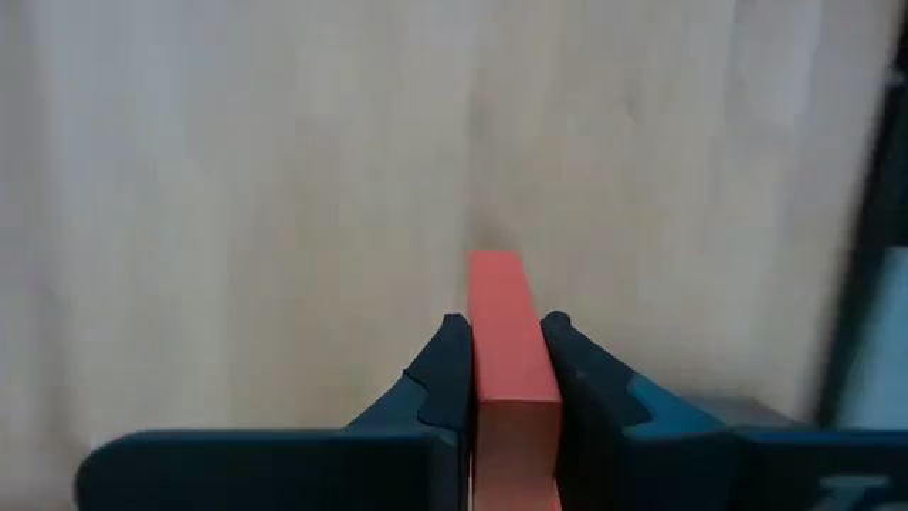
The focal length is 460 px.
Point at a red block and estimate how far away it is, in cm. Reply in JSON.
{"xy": [518, 396], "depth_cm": 7.3}
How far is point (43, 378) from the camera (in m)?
0.27
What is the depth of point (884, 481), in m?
0.04
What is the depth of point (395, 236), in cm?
26.4
